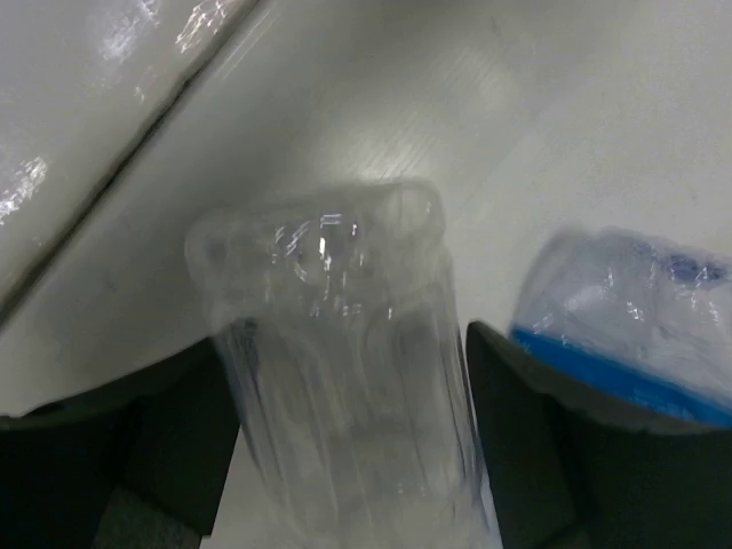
To bring the unlabelled bottle @ column 343, row 389 toward the blue-labelled bottle @ column 635, row 333, should the gripper drag it rightward in the image? yes
Of the blue-labelled bottle @ column 635, row 333 and the unlabelled bottle @ column 343, row 389, how many sit further right in the photo than the unlabelled bottle @ column 343, row 389: one or none? one
